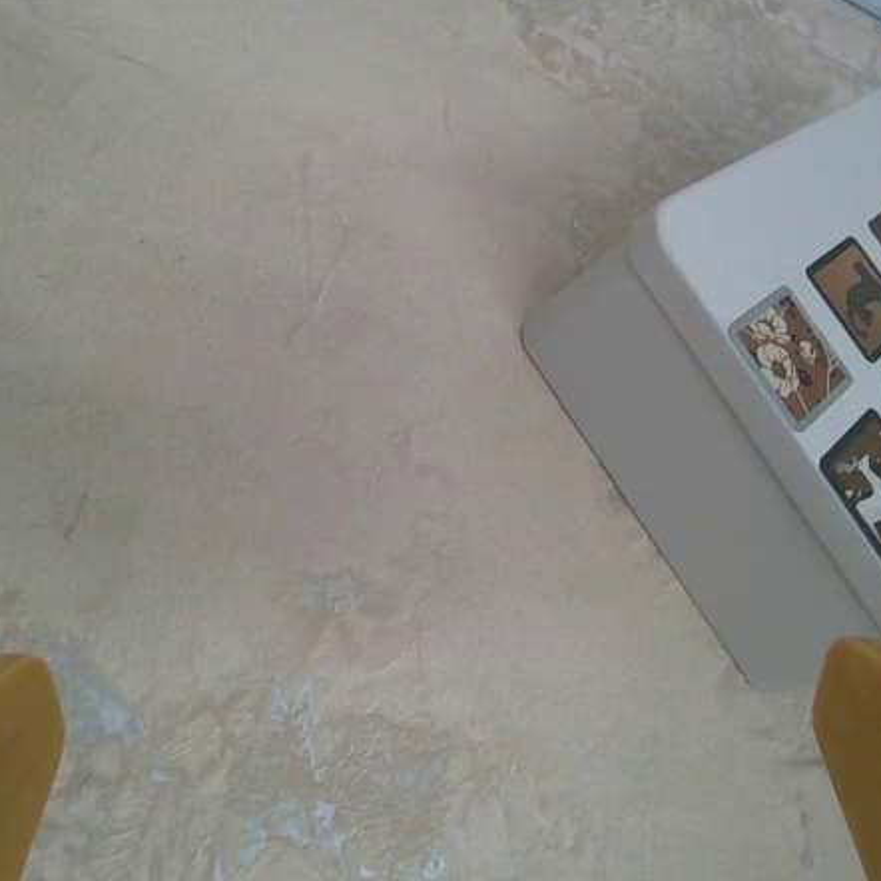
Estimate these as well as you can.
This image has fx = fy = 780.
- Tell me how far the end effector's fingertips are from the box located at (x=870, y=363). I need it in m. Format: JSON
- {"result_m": 0.228}
